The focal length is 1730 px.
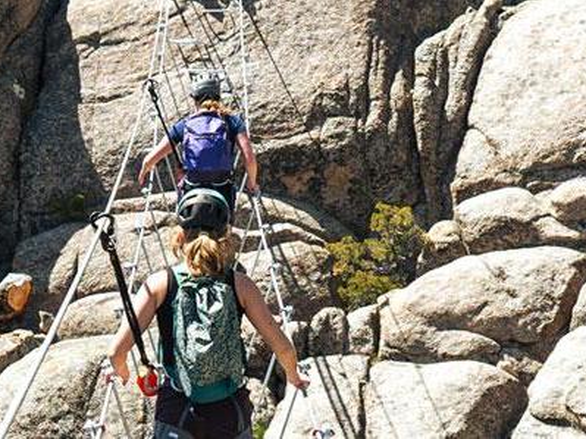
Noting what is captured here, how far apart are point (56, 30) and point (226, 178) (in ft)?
35.4

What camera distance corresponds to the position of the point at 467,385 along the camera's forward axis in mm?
20462

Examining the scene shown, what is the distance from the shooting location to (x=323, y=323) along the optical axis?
2222 centimetres

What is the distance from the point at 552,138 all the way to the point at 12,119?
8574 millimetres

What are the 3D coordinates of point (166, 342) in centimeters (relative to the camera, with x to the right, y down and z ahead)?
(-87, 85, 1190)

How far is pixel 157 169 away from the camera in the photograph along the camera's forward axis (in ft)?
86.8

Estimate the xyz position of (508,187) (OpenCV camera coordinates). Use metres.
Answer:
(3.06, -0.46, 24.88)

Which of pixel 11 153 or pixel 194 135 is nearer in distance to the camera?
pixel 194 135

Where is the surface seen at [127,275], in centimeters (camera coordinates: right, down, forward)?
(-229, 77, 2387)

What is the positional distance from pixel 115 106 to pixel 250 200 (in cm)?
458

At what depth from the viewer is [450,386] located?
20481 mm

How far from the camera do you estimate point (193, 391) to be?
464 inches

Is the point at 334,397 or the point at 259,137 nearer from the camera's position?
the point at 334,397

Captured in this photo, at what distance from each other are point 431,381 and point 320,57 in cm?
795

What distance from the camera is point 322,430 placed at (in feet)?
47.3

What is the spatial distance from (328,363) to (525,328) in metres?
2.45

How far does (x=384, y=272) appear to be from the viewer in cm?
2392

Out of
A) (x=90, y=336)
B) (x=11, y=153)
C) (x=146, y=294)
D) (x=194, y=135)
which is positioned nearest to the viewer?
(x=146, y=294)

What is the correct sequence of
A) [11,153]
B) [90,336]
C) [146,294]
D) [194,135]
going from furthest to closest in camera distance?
[11,153], [90,336], [194,135], [146,294]

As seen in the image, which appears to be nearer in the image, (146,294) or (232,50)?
(146,294)

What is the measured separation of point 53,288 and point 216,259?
13.5 meters

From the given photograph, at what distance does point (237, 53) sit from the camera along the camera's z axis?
27684 mm

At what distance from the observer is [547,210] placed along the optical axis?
77.3ft
